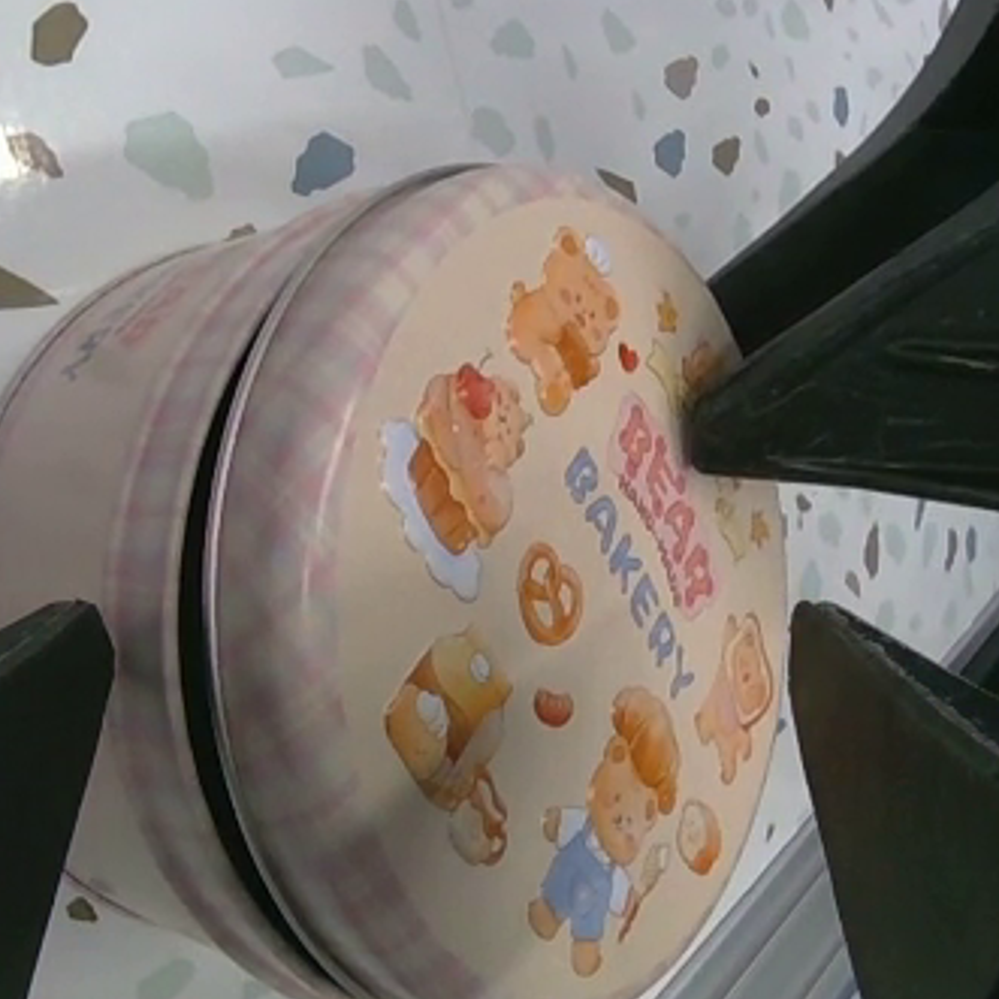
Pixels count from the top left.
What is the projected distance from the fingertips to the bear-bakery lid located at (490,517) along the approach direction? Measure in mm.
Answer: Roughly 18 millimeters ahead of the tips.
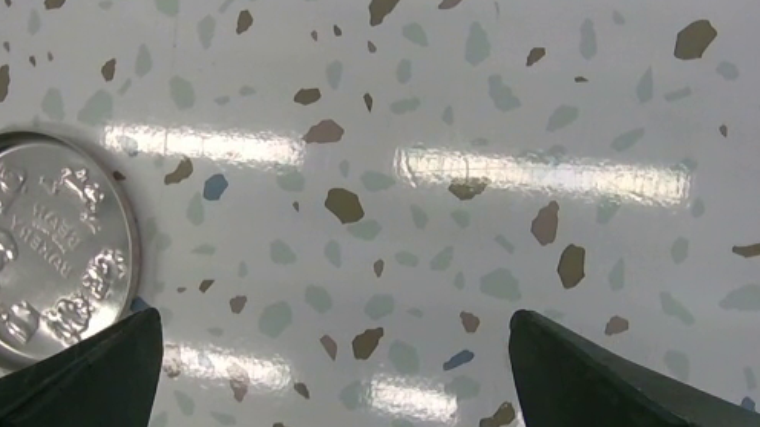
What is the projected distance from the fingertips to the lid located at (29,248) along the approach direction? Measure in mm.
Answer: Roughly 142 millimeters ahead of the tips.
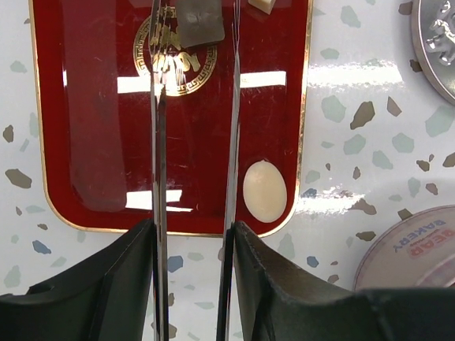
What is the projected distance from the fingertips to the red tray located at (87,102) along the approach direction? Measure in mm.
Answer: Roughly 97 millimeters ahead of the tips.
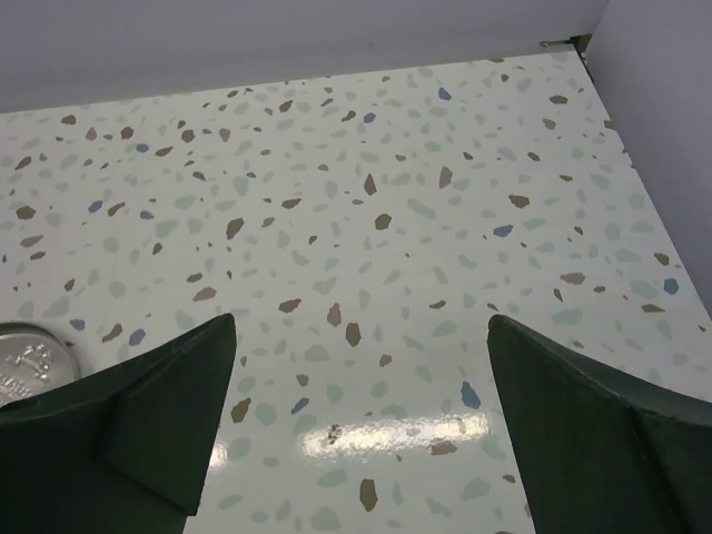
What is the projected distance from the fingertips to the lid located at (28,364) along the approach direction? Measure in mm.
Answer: Roughly 89 millimeters ahead of the tips.
